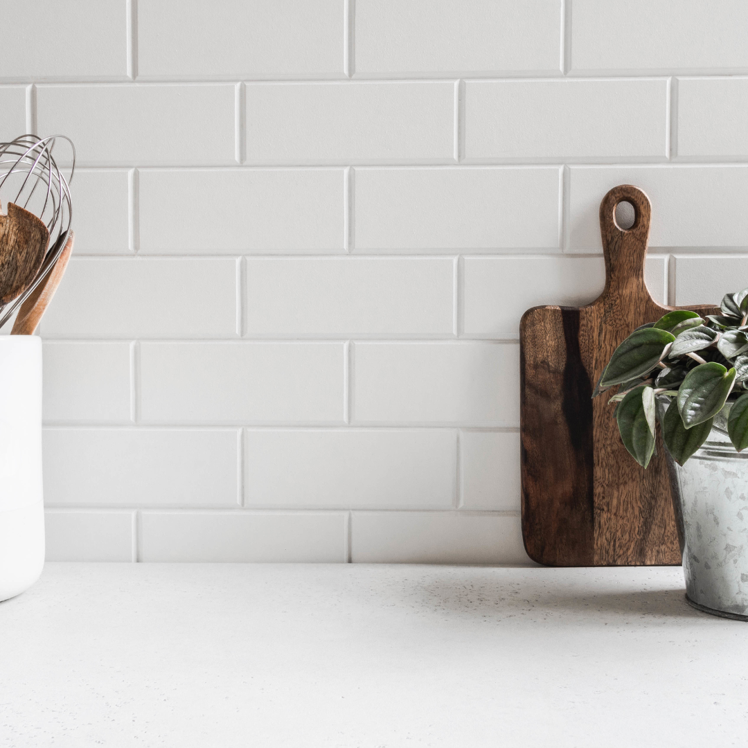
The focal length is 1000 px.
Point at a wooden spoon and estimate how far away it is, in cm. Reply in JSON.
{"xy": [42, 294], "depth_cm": 88.4}
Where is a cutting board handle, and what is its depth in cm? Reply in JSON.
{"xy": [625, 244], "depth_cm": 93.7}
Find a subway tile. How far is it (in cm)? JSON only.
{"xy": [351, 468], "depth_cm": 96.8}
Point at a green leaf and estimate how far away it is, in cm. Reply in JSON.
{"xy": [638, 423], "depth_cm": 78.8}
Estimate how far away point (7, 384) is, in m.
0.845
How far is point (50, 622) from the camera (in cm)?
84.3
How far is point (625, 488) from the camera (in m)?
0.948
